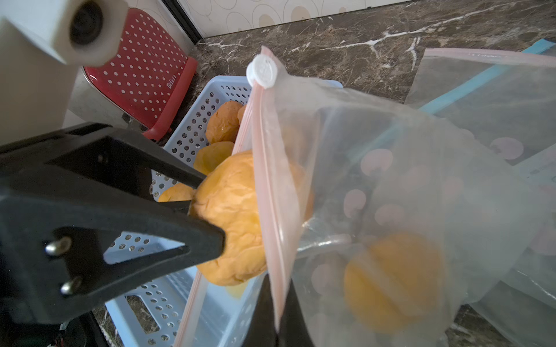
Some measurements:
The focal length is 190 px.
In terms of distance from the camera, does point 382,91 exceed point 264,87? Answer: Yep.
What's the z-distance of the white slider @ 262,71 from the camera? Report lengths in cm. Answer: It's 9.6 centimetres away.
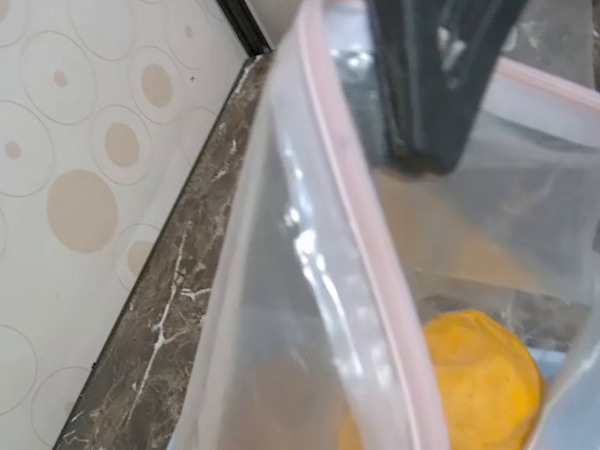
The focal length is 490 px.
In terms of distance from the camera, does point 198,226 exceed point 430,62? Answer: Yep.
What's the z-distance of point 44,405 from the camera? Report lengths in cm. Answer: It's 59.4 centimetres away.
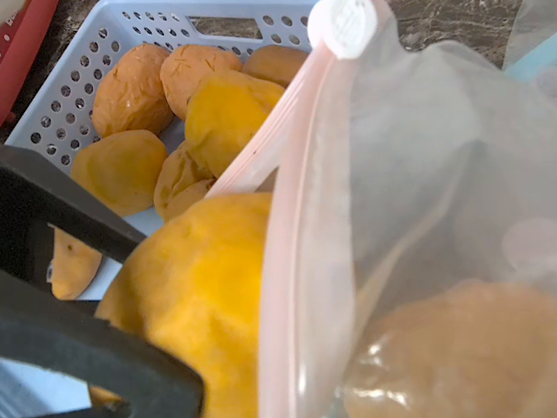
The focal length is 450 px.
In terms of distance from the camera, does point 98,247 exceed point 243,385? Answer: Yep.
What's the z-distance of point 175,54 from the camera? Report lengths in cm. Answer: It's 33.9 centimetres away.
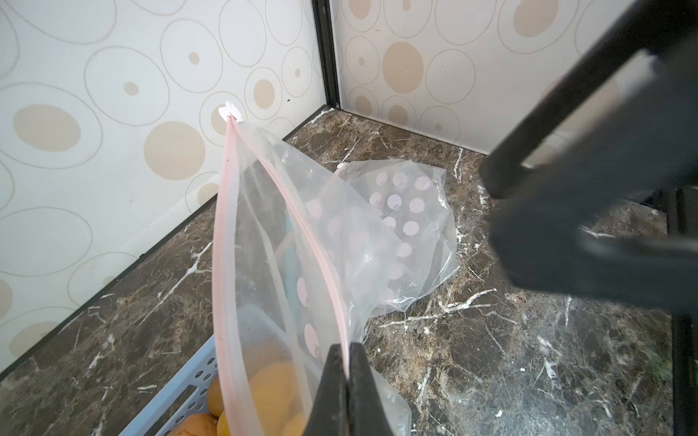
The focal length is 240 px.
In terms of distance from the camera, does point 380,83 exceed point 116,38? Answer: Yep.
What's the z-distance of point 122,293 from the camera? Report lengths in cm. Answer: It's 40.4 centimetres away.
